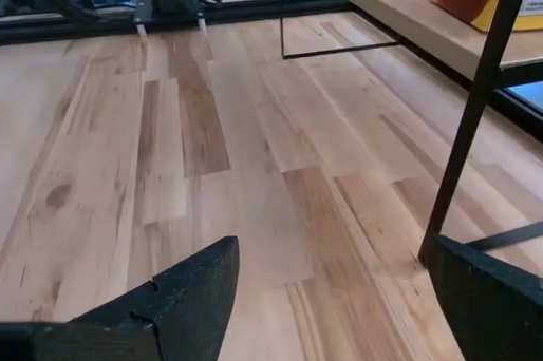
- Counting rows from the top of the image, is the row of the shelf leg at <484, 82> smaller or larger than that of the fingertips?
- Smaller.
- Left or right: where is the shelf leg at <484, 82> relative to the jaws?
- Right.
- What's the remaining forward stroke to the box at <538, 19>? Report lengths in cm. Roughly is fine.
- 10 cm.
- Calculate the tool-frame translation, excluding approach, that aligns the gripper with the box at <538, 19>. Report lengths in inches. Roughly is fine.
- 4 in to the right; 3 in up.
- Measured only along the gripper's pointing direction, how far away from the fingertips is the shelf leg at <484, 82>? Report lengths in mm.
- 65 mm.
